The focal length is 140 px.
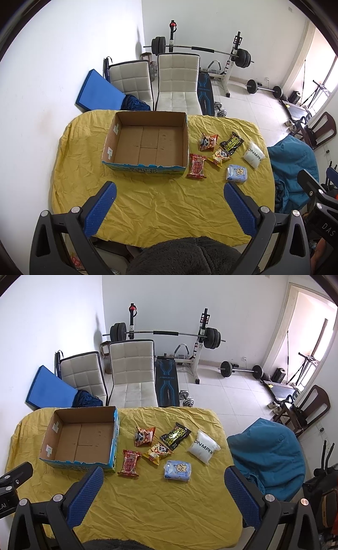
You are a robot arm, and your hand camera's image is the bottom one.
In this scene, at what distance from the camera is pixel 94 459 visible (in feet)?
1.657

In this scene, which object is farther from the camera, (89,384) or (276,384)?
(276,384)

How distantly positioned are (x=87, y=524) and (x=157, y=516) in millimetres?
262

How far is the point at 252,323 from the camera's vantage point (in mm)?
1671

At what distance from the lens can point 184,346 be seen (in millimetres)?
2038

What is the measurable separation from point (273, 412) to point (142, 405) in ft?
6.308

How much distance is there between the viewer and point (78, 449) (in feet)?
1.701

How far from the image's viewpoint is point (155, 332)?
1.644m

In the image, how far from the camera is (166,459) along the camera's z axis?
1.775ft

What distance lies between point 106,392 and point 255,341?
7.835 feet

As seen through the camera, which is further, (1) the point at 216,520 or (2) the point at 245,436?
(2) the point at 245,436

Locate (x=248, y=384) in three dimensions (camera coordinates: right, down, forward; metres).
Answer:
(1.376, -0.509, 2.204)

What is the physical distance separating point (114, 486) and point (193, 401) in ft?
4.385

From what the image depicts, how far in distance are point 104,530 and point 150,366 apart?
1188mm

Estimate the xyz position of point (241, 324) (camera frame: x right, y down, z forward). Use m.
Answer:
(1.108, -1.381, 1.713)

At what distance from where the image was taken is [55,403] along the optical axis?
792 millimetres

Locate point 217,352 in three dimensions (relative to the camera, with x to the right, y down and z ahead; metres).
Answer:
(0.812, -0.997, 2.162)

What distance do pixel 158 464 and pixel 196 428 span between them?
243 millimetres

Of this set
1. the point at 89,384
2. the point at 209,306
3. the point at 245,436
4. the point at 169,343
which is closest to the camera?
the point at 245,436

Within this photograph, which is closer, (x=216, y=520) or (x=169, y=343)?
(x=216, y=520)

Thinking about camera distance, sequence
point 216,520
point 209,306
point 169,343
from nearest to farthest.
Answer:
point 216,520 < point 209,306 < point 169,343

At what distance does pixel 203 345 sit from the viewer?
193.8 cm

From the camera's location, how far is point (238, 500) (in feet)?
0.272
